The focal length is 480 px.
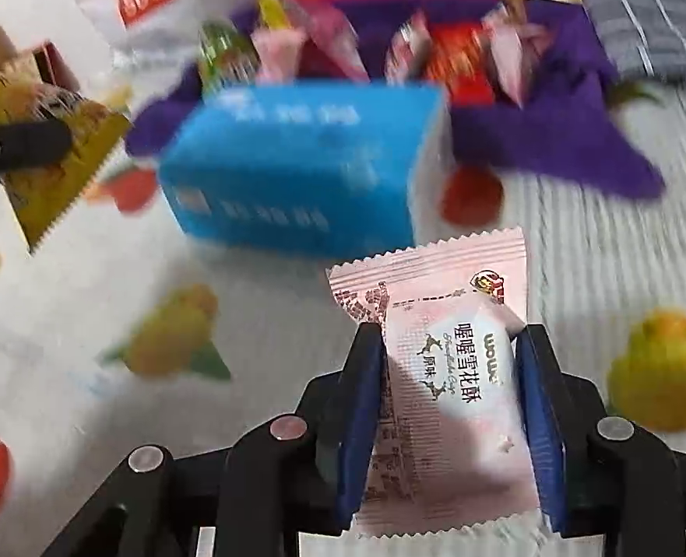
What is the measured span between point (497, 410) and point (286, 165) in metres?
0.162

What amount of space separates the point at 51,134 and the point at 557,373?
0.195 meters

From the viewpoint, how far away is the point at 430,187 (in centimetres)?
23.5

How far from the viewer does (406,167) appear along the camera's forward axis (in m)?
0.207

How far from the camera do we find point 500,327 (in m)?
0.107

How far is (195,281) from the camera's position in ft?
0.889

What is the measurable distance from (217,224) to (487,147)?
0.166m

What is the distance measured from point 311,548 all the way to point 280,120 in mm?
205

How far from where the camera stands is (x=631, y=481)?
0.195 feet

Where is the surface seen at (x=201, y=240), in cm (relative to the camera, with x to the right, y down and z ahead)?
(-9.0, -2.1, 29.1)

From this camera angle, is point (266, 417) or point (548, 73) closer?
point (266, 417)

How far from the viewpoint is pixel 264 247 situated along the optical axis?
0.272 meters

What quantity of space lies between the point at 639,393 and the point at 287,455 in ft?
0.529

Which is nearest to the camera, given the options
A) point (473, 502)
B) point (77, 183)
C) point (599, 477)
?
point (599, 477)

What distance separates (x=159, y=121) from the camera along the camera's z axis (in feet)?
1.147

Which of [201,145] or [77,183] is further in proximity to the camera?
[201,145]

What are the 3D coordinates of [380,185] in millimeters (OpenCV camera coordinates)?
(16, -41, 208)

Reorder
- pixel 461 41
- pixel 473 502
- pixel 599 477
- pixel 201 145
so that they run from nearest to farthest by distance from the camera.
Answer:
pixel 599 477, pixel 473 502, pixel 201 145, pixel 461 41

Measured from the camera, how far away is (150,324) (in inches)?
10.15

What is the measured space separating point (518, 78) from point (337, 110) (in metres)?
0.145

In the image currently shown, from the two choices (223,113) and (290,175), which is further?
(223,113)

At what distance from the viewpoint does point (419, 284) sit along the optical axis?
125mm

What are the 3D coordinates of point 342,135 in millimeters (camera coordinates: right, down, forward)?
(-2, -69, 227)
